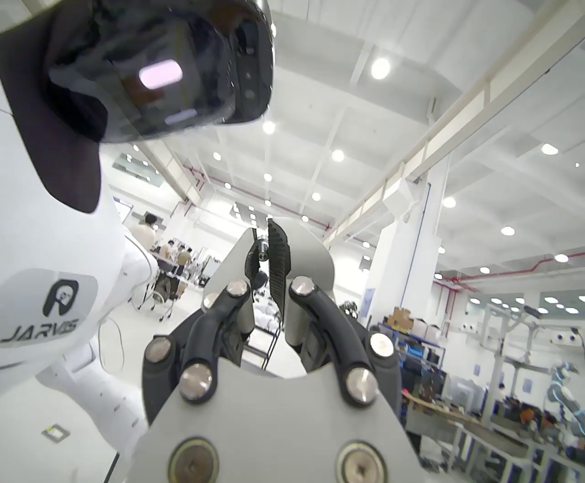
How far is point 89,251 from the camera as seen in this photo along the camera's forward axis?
0.21 meters

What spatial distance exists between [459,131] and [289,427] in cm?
395.1

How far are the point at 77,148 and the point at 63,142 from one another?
0.061 ft

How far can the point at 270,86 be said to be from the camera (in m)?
0.25

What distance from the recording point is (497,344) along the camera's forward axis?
3483 millimetres

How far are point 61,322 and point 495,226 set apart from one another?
695.2 centimetres

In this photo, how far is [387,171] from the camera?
4665 mm

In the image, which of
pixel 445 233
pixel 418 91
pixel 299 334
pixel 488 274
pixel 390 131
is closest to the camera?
pixel 299 334

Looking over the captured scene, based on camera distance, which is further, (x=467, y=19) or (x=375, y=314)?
(x=375, y=314)

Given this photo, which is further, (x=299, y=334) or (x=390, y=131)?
(x=390, y=131)

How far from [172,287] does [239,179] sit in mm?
4191

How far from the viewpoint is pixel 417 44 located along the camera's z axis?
2.59m

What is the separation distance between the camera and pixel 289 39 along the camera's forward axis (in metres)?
3.26

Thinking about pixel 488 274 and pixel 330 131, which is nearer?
pixel 330 131

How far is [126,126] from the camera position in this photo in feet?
0.77

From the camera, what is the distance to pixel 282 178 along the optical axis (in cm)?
671.5

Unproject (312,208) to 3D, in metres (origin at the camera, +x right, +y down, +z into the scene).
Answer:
(1.107, -0.880, 7.672)

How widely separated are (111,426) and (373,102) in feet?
14.57

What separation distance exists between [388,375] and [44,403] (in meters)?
2.36

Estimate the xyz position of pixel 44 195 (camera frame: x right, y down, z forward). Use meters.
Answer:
(-0.185, -0.031, 0.164)

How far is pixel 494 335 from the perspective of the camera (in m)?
3.73

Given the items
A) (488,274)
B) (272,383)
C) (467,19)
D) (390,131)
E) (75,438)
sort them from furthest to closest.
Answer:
(488,274) > (390,131) > (467,19) > (75,438) > (272,383)

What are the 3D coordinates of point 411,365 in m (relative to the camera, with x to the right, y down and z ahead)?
(2.468, 2.462, 3.920)
